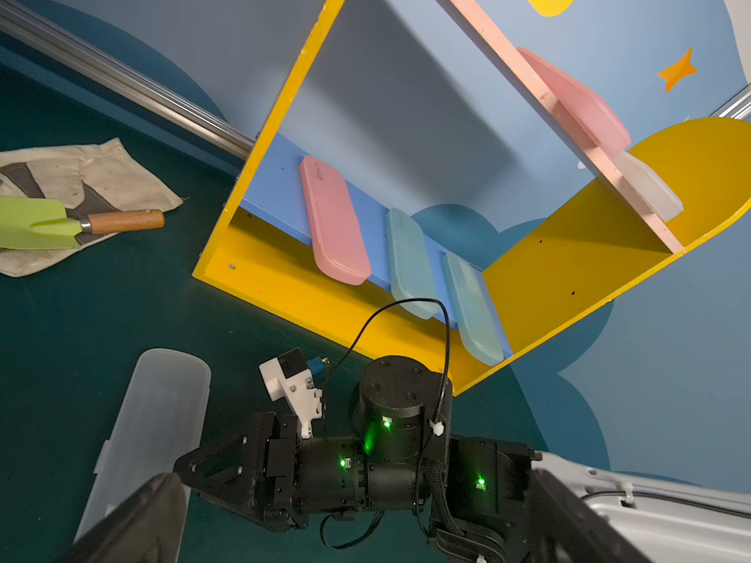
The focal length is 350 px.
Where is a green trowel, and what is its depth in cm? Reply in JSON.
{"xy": [2, 222], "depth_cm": 34.8}
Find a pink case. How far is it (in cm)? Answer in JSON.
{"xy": [339, 254], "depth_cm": 40.6}
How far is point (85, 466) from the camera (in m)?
0.29
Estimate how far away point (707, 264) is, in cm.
69.1
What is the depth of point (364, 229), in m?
0.51
